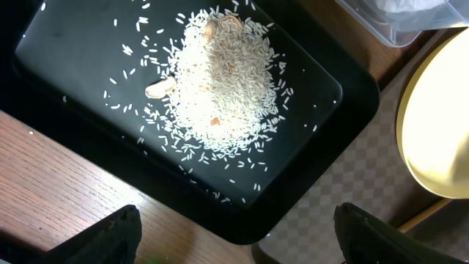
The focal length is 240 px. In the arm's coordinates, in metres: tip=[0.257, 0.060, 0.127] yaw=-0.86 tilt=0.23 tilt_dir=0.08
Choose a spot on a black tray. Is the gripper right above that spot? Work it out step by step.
Black tray: pixel (66, 61)
Spot straight below the gripper: (216, 130)
Error right in the picture: about -0.122 m
Error up in the picture: about 0.061 m
Picture right, in the arm's axes = (cos(yaw), sin(yaw)) = (cos(-0.86), sin(-0.86)) = (0.652, -0.758)
Picture up, in the arm's axes = (-sin(yaw), cos(yaw)) = (0.758, 0.652)
Move = error right * picture right + error up * picture up = -0.122 * (0.652, -0.758) + 0.061 * (0.758, 0.652) = (-0.033, 0.132) m
New position = tip + move = (0.257, 0.060) + (-0.033, 0.132) = (0.224, 0.192) m
Length of the move = sqrt((-0.033)^2 + 0.132^2) = 0.136 m
Lined up (within 0.02 m)? 0.136 >= 0.02, so no
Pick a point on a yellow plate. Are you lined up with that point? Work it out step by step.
Yellow plate: pixel (432, 124)
Spot straight below the gripper: (216, 130)
Error right in the picture: about 0.226 m
Error up in the picture: about 0.002 m
Picture right, in the arm's axes = (cos(yaw), sin(yaw)) = (cos(-0.86), sin(-0.86)) = (0.652, -0.758)
Picture up, in the arm's axes = (-sin(yaw), cos(yaw)) = (0.758, 0.652)
Move = error right * picture right + error up * picture up = 0.226 * (0.652, -0.758) + 0.002 * (0.758, 0.652) = (0.149, -0.170) m
New position = tip + move = (0.257, 0.060) + (0.149, -0.170) = (0.406, -0.110) m
Length of the move = sqrt(0.149^2 + (-0.170)^2) = 0.226 m
Lined up (within 0.02 m)? 0.226 >= 0.02, so no
